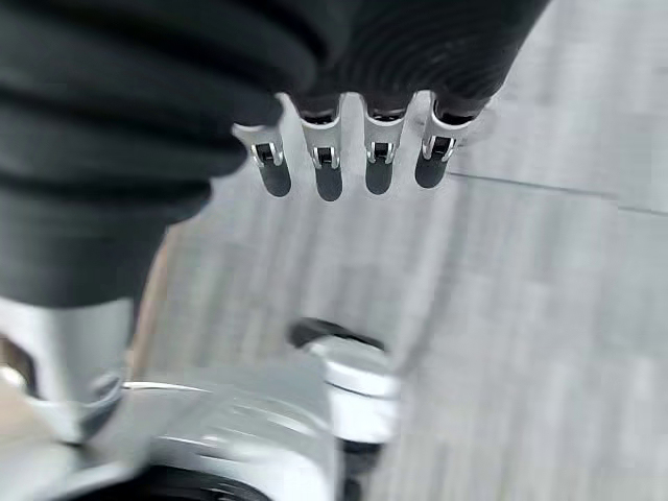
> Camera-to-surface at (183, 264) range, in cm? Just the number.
69
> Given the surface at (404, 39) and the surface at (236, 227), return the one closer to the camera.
surface at (404, 39)
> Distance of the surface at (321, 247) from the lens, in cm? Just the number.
65
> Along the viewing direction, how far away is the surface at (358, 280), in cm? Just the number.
63
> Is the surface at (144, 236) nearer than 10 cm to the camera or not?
yep
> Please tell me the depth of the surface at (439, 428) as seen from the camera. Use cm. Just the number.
58
